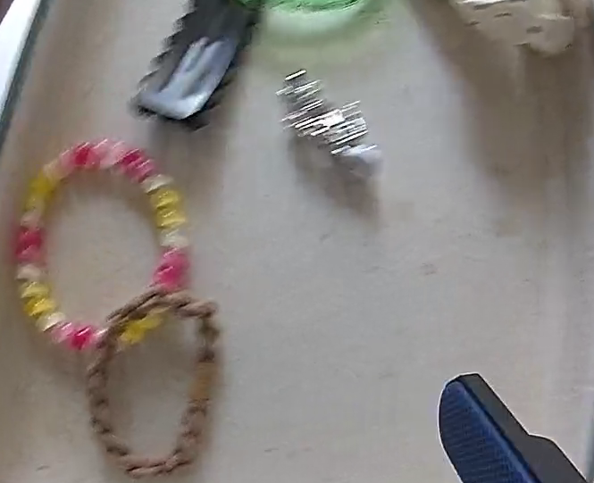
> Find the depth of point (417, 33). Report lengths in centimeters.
21 cm
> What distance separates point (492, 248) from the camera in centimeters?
19 cm
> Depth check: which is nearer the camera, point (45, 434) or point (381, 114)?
point (45, 434)
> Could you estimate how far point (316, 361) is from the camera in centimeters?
18 cm
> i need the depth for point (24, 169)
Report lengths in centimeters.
18 cm
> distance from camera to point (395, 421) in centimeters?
18 cm
